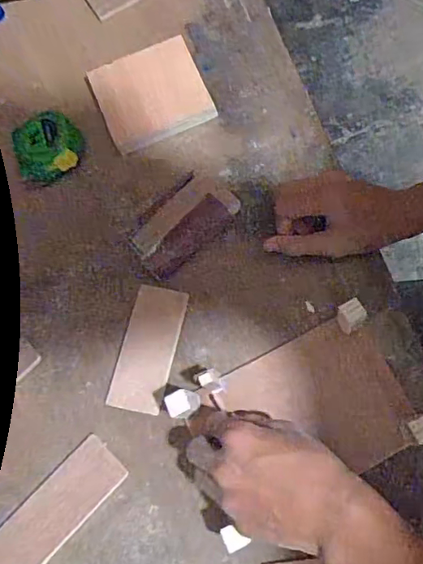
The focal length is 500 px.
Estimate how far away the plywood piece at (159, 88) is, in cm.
57.0
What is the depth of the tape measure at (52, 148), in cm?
53.8
